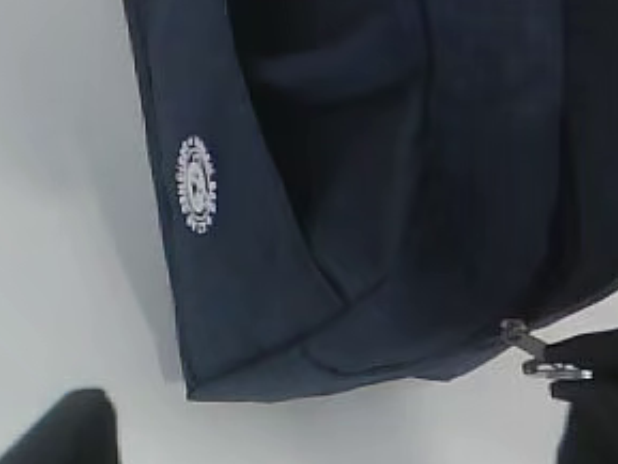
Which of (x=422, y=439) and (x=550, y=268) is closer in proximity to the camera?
(x=550, y=268)

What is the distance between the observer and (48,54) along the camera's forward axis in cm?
42.8

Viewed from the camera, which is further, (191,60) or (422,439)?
(422,439)

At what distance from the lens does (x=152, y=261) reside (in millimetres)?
418

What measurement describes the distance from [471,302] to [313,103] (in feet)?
0.258

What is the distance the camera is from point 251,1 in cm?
32.5

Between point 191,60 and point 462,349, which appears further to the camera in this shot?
point 191,60

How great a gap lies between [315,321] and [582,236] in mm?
83

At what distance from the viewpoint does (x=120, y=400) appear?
1.307 feet

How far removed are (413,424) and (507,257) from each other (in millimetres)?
193

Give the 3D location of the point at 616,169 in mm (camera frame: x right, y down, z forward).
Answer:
(72, -14, 244)

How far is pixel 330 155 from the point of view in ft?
0.966

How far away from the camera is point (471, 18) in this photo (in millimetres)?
253

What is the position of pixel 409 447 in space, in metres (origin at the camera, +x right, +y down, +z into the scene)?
(0.041, 0.088, 0.432)

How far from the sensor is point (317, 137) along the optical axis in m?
0.300

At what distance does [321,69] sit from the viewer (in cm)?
29.6

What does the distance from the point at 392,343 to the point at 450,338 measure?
0.017 metres

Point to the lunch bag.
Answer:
(428, 28)
